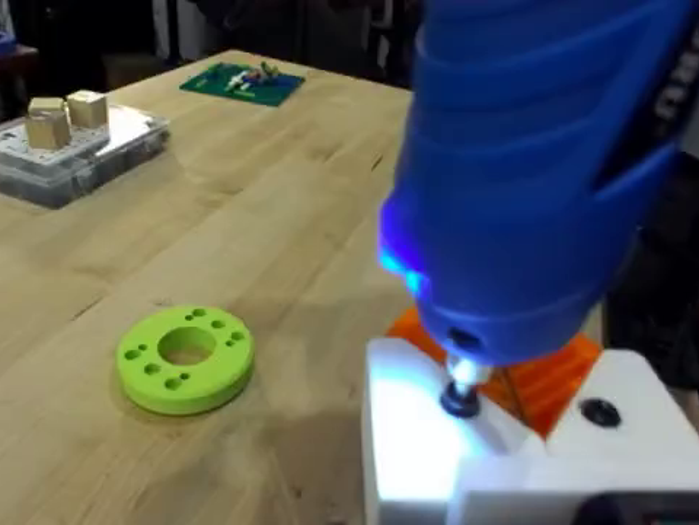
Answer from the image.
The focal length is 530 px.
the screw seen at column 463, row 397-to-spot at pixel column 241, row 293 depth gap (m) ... 0.34
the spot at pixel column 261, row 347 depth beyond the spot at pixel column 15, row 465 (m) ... 0.10
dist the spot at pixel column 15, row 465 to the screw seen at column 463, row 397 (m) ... 0.30
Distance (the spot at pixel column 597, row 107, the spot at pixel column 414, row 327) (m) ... 0.07
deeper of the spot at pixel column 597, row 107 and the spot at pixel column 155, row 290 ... spot at pixel column 155, row 290
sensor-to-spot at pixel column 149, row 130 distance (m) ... 0.60
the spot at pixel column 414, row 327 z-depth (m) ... 0.13
